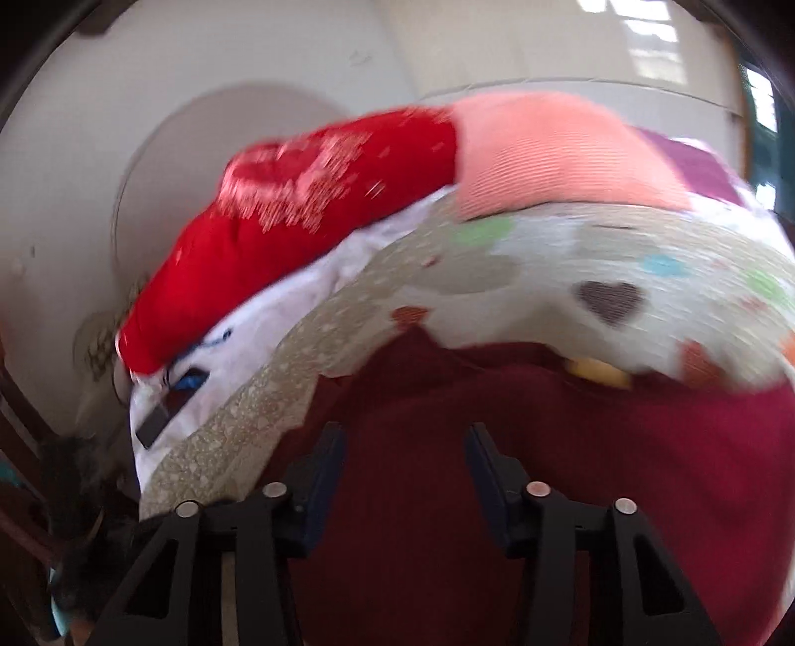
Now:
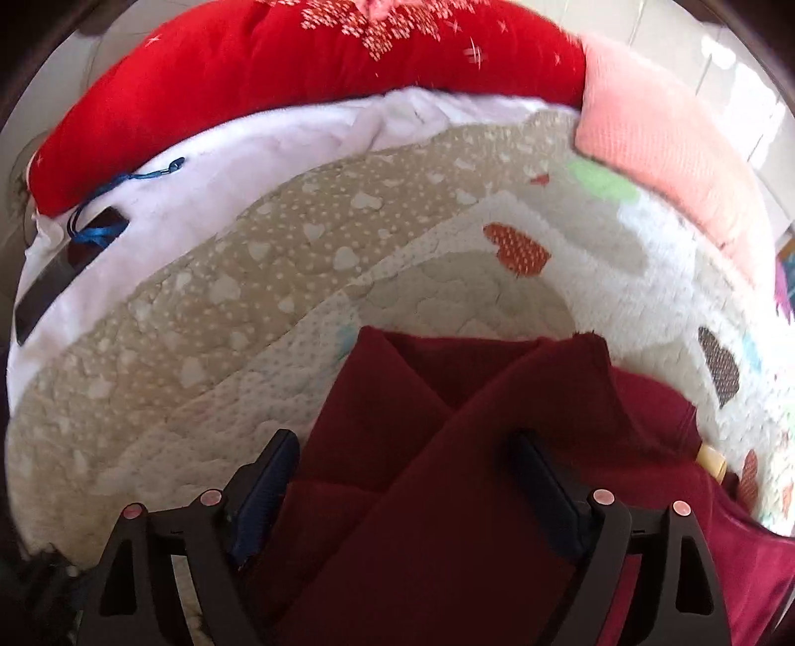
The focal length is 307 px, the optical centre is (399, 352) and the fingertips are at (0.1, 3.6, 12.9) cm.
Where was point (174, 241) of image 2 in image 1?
[239, 376]
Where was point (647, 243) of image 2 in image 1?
[519, 255]
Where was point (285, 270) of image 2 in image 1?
[297, 371]
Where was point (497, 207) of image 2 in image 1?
[399, 298]
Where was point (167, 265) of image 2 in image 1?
[241, 386]
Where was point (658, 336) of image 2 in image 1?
[523, 317]
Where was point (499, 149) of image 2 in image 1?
[405, 255]
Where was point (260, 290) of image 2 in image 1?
[288, 383]
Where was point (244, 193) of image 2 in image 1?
[271, 342]
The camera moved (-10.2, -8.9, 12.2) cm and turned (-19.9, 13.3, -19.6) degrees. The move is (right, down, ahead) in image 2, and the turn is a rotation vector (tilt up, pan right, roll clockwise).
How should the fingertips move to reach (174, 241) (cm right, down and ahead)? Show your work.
Match in image 1: (239, 376)
Lens distortion: too large to triangulate
Depth ≈ 16.0 cm
Right of the camera ≈ -15.6 cm
Down from the camera ≈ -7.7 cm
From the fingertips = (right, down, depth) - fingertips = (-15.6, -7.7, 16.0) - (0.1, 3.6, 12.9) = (-15.7, -11.3, 3.1) cm
Between the fingers? no
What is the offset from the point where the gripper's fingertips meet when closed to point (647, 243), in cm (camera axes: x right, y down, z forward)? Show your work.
Match in image 1: (519, 255)
Lens distortion: too large to triangulate
Depth ≈ 19.3 cm
Right of the camera ≈ 22.1 cm
Down from the camera ≈ -9.7 cm
From the fingertips = (right, down, depth) - fingertips = (22.1, -9.7, 19.3) - (0.1, 3.6, 12.9) = (22.0, -13.3, 6.4) cm
Between the fingers? no
